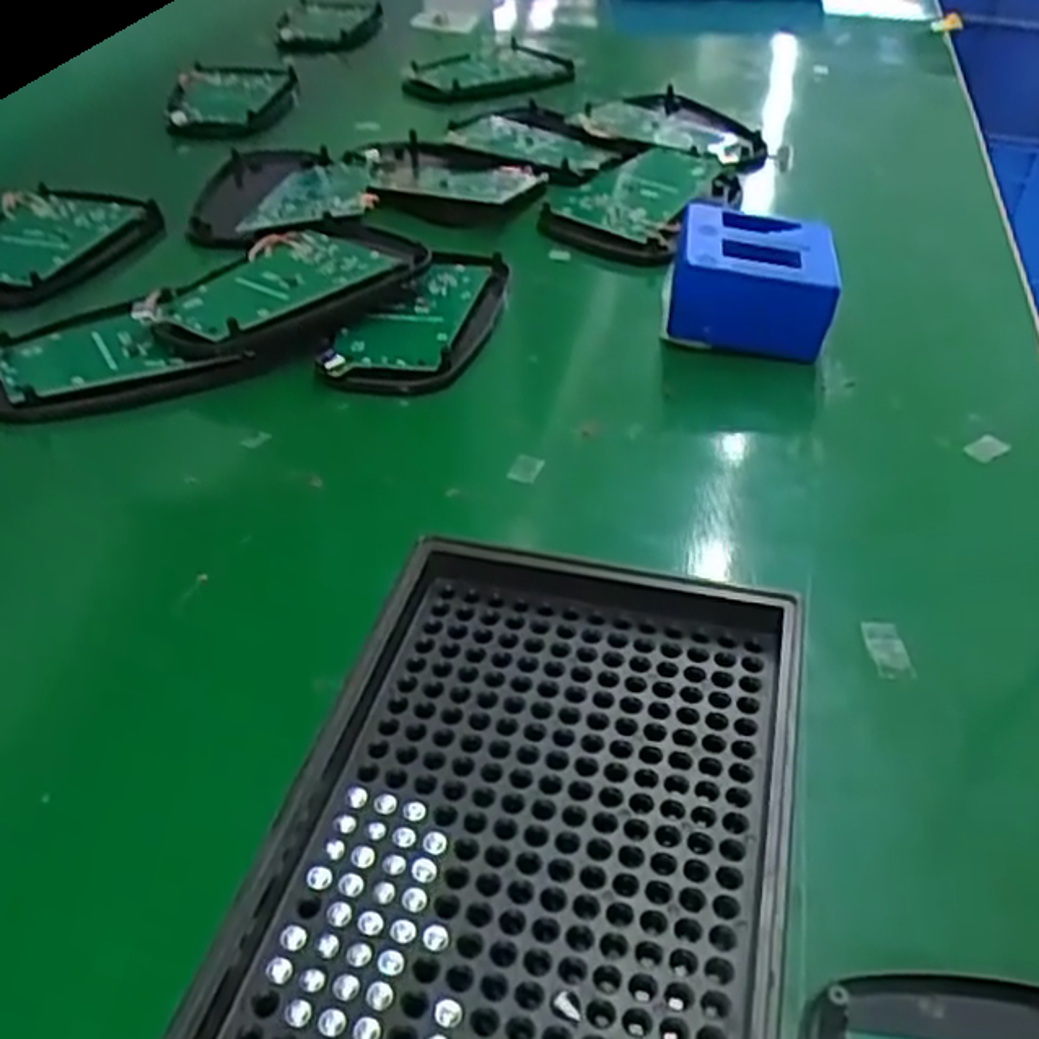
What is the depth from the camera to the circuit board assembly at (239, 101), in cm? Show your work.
Edge pixels: (167, 100), (292, 103)
Real span across the line of sight ≈ 6.7 cm
Apparent span = √((292 − 167)² + (103 − 100)²) = 125 px
Focal length ≈ 1050 px
Distance = focal length × real span ÷ apparent span = 1050 × 6.7 ÷ 125 = 56.3 cm
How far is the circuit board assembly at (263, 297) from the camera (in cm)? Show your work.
Edge pixels: (142, 322), (428, 250)
Real span across the line of sight ≈ 10.6 cm
Apparent span = √((428 − 142)² + (322 − 250)²) = 295 px
Distance = focal length × real span ÷ apparent span = 1050 × 10.6 ÷ 295 = 37.7 cm
